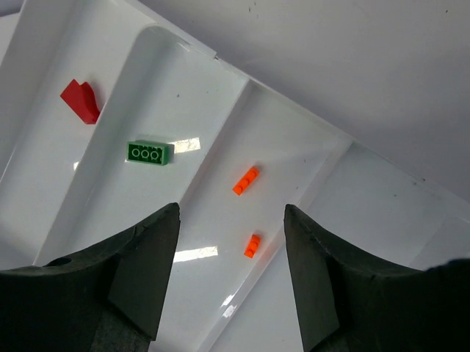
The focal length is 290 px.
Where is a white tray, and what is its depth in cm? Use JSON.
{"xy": [294, 169], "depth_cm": 22.6}
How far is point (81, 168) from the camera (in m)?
0.22
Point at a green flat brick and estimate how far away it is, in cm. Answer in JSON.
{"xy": [148, 153], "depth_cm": 23.2}
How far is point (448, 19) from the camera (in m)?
0.20
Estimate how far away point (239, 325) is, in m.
0.26
